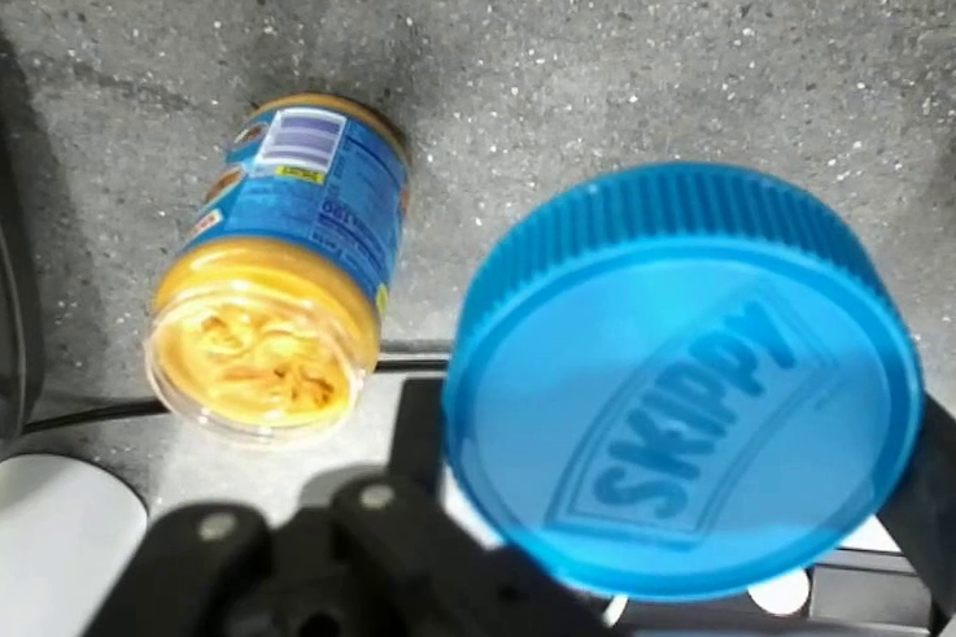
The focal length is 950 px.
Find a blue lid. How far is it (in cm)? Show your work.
Position in the image: (684, 383)
Edges: (468, 495), (876, 276)
Apparent span = sqrt((876 - 468)^2 + (495 - 276)^2) = 463 px
Physical span ≈ 7.0 cm
Distance = focal length * physical span / apparent span = 950 * 7.0 / 463 = 14.4 cm
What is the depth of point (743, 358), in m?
0.139
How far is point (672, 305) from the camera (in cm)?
13.5
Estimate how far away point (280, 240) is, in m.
0.292
